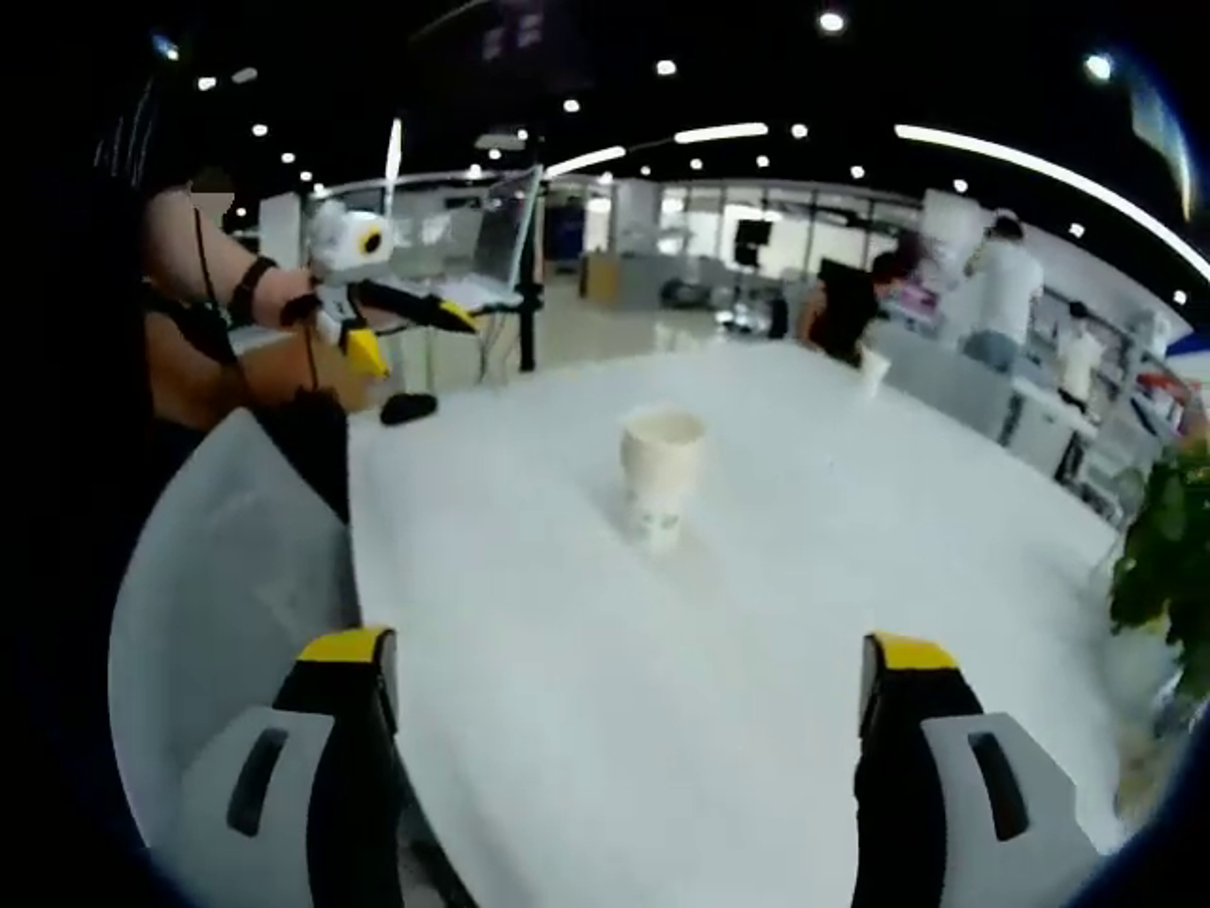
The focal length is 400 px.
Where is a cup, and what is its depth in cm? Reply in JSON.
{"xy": [662, 453], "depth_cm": 31.4}
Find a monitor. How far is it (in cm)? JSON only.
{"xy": [511, 199], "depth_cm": 63.1}
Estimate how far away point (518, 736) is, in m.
0.206
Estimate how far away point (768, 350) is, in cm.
106.9
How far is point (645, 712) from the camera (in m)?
0.230
